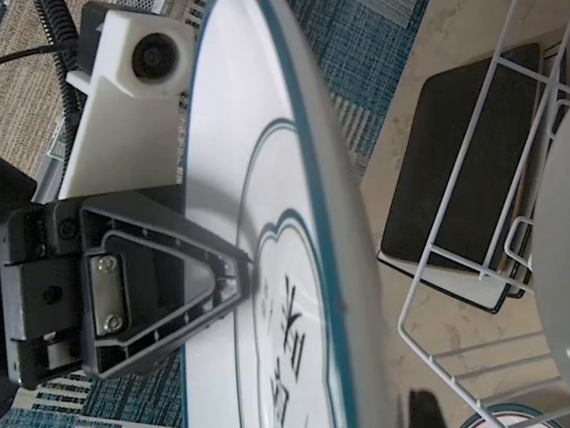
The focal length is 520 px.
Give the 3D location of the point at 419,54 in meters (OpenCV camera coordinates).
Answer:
(0.194, -0.215, 0.717)

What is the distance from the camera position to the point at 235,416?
21.1 centimetres

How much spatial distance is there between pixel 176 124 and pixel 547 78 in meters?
0.290

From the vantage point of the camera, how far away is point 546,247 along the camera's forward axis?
19.5cm

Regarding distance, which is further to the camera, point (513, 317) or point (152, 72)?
point (513, 317)

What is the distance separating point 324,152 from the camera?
0.231ft

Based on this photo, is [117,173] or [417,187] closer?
[117,173]

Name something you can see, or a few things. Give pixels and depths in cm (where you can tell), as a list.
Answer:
- black square plate (469, 168)
- black emblem (289, 330): 15.6 cm

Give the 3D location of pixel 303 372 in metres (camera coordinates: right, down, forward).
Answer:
(0.007, 0.038, 0.148)

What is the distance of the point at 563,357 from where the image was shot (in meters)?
0.197

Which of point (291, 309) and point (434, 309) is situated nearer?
point (291, 309)

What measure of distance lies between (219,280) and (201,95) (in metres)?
0.064

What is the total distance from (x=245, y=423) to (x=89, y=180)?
0.123 metres

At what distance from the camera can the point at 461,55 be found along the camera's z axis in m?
0.615

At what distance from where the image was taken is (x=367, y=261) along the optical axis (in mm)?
66

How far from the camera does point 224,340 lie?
220 millimetres

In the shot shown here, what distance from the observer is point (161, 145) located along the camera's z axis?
0.869 feet

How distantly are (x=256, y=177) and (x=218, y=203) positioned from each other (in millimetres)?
43
